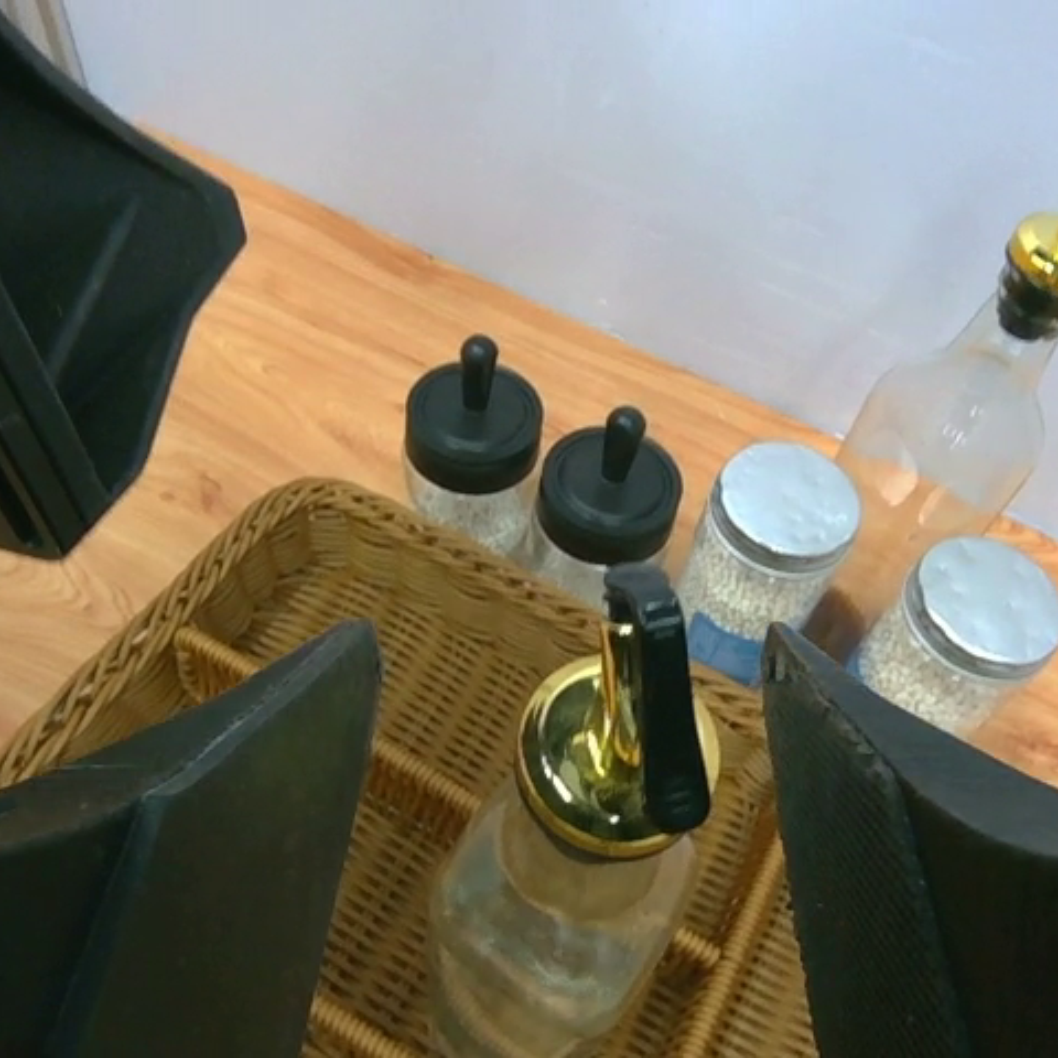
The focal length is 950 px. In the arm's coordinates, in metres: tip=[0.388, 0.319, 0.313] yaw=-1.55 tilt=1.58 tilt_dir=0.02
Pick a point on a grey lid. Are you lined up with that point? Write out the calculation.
Grey lid: pixel (986, 611)
Going straight down, the gripper lands at: (478, 1053)
Error right in the picture ≈ 0.168 m
Error up in the picture ≈ 0.119 m
Picture right, in the arm's axes = (cos(yaw), sin(yaw)) = (cos(-1.55), sin(-1.55)) = (0.021, -1.000)
Picture up, in the arm's axes = (-sin(yaw), cos(yaw)) = (1.000, 0.021)
Move = error right × picture right + error up × picture up = 0.168 × (0.021, -1.000) + 0.119 × (1.000, 0.021) = (0.123, -0.166) m
Goal = tip + move = (0.388, 0.319) + (0.123, -0.166) = (0.511, 0.153) m
Distance to move = √(0.123² + (-0.166)²) = 0.207 m
Lined up (within 0.02 m)? 0.207 ≥ 0.02, so no
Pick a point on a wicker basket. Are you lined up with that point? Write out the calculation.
Wicker basket: pixel (329, 556)
Going straight down, the gripper lands at: (478, 1053)
Error right in the picture ≈ -0.093 m
Error up in the picture ≈ 0.209 m
Picture right, in the arm's axes = (cos(yaw), sin(yaw)) = (cos(-1.55), sin(-1.55)) = (0.021, -1.000)
Picture up, in the arm's axes = (-sin(yaw), cos(yaw)) = (1.000, 0.021)
Move = error right × picture right + error up × picture up = -0.093 × (0.021, -1.000) + 0.209 × (1.000, 0.021) = (0.207, 0.097) m
Goal = tip + move = (0.388, 0.319) + (0.207, 0.097) = (0.595, 0.416) m
Distance to move = √(0.207² + 0.097²) = 0.229 m
Lined up (within 0.02 m)? 0.229 ≥ 0.02, so no
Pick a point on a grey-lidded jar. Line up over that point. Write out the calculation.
Grey-lidded jar: pixel (779, 527)
Going straight down, the gripper lands at: (478, 1053)
Error right in the picture ≈ 0.092 m
Error up in the picture ≈ 0.148 m
Picture right, in the arm's axes = (cos(yaw), sin(yaw)) = (cos(-1.55), sin(-1.55)) = (0.021, -1.000)
Picture up, in the arm's axes = (-sin(yaw), cos(yaw)) = (1.000, 0.021)
Move = error right × picture right + error up × picture up = 0.092 × (0.021, -1.000) + 0.148 × (1.000, 0.021) = (0.150, -0.089) m
Goal = tip + move = (0.388, 0.319) + (0.150, -0.089) = (0.538, 0.230) m
Distance to move = √(0.150² + (-0.089)²) = 0.174 m
Already lined up (within 0.02 m)? 0.174 ≥ 0.02, so no
